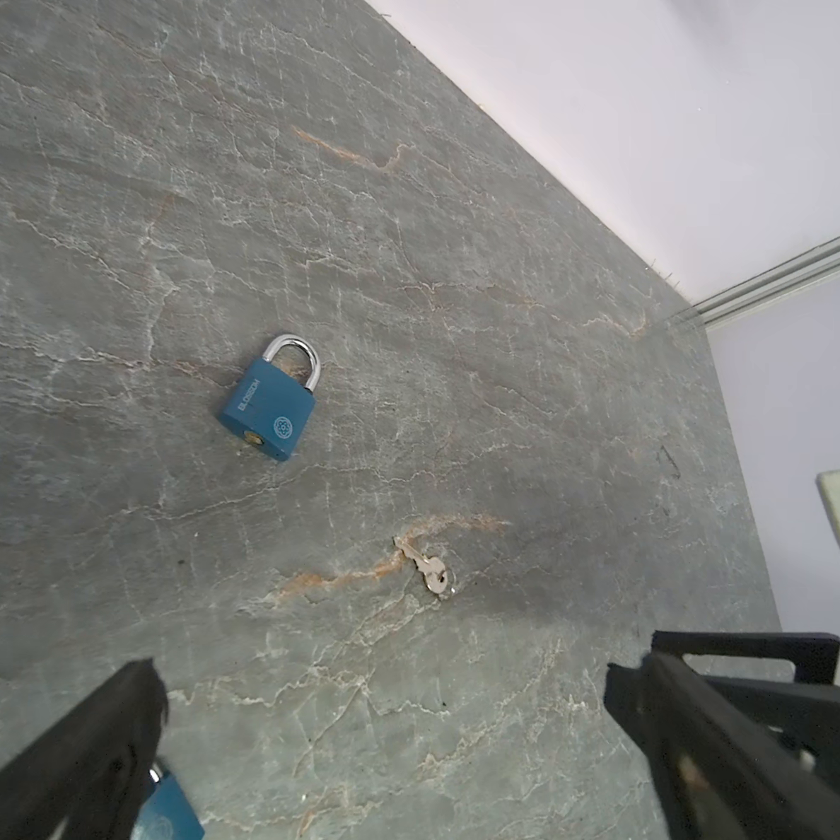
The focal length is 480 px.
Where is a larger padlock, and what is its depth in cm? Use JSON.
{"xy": [271, 407], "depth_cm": 23.0}
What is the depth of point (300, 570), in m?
0.229
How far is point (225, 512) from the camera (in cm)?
21.6
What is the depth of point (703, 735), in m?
0.075
